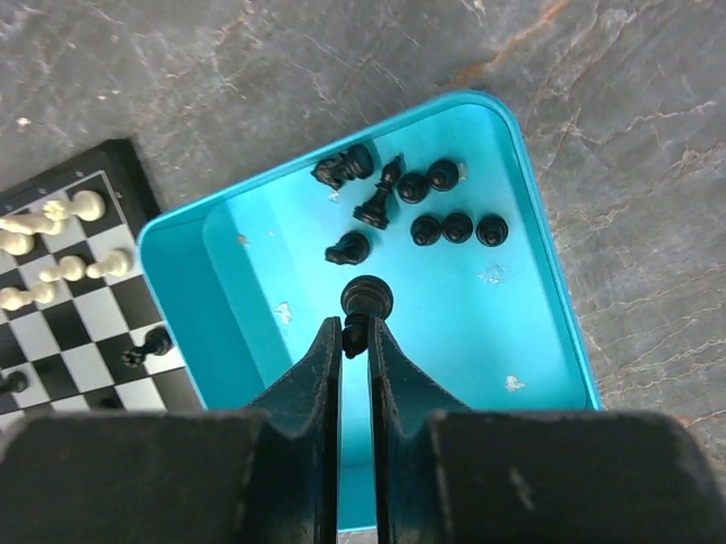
[request] The point at (336, 362) and the point at (413, 300): which one is nearer to the camera?
[reply] The point at (336, 362)
[request] Guess how far the point at (663, 215) is from the lens. Roughly is fine.
[reply] 206 millimetres
[request] For my depth test, please say which of the point at (695, 402) and the point at (128, 223) is the farther object.
[reply] The point at (128, 223)
[request] How far away does the point at (234, 141) sit from the point where this was shot? Roughly is fine.
[reply] 249 millimetres
[request] Estimate depth: the point at (703, 356). Roughly is fine.
[reply] 218 millimetres
[request] How far do you reckon the point at (336, 362) is from the point at (703, 356)? Roughly is fine.
[reply] 209 millimetres
